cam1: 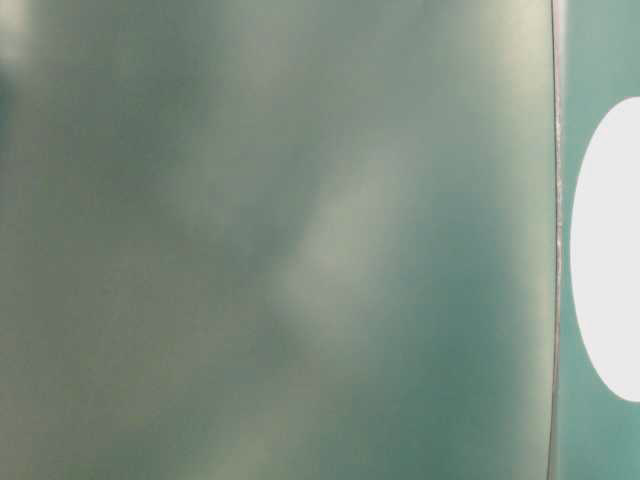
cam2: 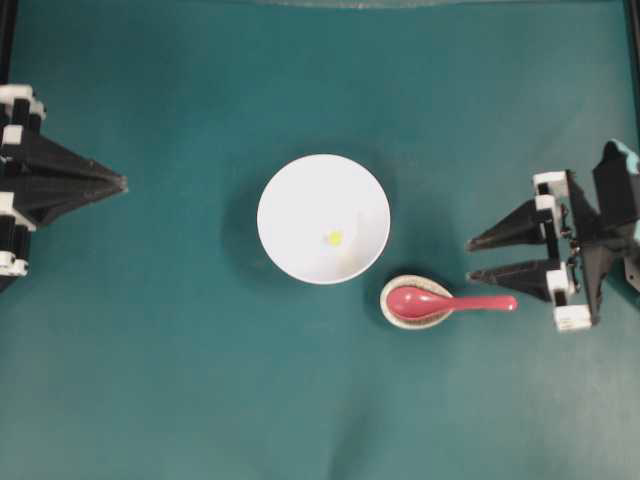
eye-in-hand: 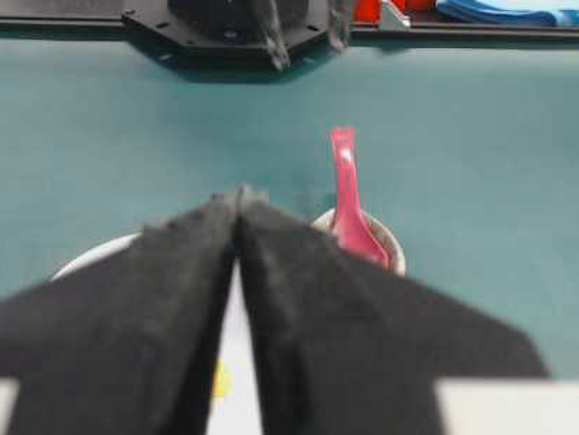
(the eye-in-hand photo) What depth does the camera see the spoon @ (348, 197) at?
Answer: About 20.4 inches.
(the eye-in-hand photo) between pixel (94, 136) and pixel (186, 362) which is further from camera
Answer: Pixel (94, 136).
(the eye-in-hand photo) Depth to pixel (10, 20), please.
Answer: About 29.2 inches.
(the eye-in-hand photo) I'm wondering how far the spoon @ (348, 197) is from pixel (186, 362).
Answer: About 17.4 inches.
